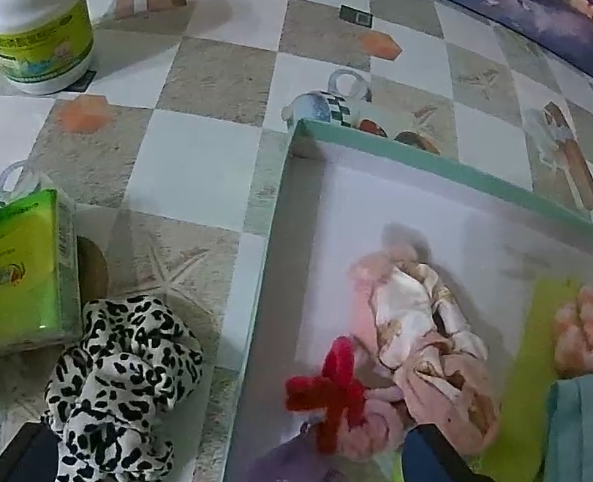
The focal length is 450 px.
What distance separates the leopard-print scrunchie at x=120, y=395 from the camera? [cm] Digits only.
14.5
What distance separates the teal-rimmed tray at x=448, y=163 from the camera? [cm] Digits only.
22.7
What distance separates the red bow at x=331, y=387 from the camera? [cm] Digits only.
17.6
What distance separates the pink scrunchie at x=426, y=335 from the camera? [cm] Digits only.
18.2
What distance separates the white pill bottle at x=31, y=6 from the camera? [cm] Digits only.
17.1
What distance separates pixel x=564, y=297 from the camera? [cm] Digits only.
24.0
